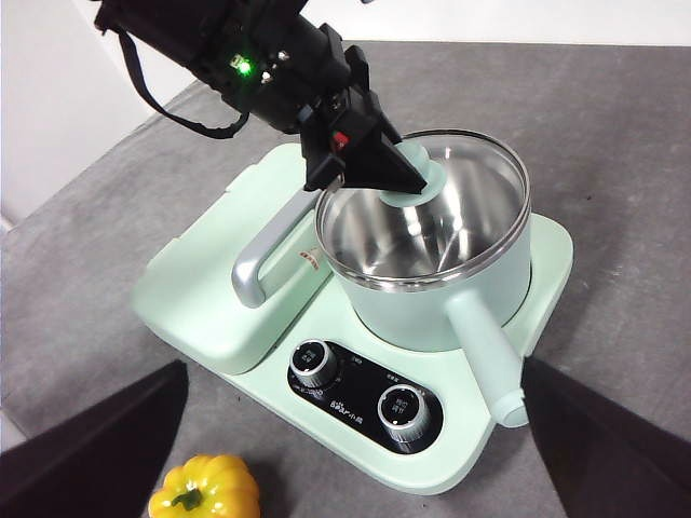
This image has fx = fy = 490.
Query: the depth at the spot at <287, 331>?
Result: 42.4 centimetres
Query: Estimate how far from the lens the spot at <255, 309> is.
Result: 40.9 centimetres
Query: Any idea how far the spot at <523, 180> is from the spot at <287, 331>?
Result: 22.8 centimetres
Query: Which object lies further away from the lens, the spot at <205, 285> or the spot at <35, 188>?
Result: the spot at <35, 188>
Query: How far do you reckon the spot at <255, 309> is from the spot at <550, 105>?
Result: 45.2 centimetres
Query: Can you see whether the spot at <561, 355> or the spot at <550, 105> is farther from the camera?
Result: the spot at <550, 105>
